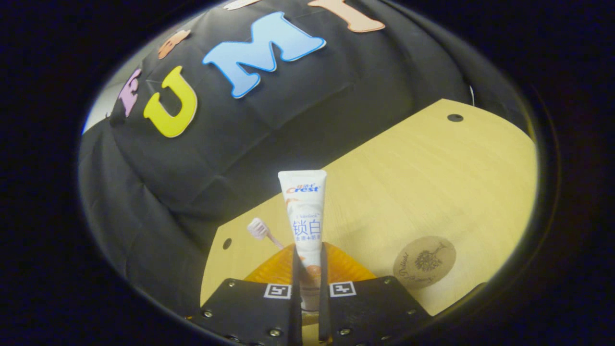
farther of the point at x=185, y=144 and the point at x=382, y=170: the point at x=185, y=144
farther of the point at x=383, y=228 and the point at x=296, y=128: the point at x=296, y=128
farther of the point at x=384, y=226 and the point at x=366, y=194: the point at x=366, y=194
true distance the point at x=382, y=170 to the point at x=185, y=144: 65.3 cm
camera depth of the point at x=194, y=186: 52.5 cm
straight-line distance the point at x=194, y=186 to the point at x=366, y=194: 64.6 cm
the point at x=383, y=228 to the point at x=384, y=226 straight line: 0.3 cm
